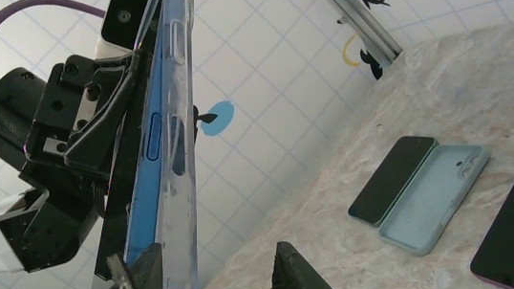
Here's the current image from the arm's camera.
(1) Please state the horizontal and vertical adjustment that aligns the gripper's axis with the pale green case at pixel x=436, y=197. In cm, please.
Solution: right: 25.8 cm / down: 19.3 cm
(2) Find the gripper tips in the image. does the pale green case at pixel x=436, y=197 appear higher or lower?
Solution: higher
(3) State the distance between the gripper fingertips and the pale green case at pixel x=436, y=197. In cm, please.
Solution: 43.2 cm
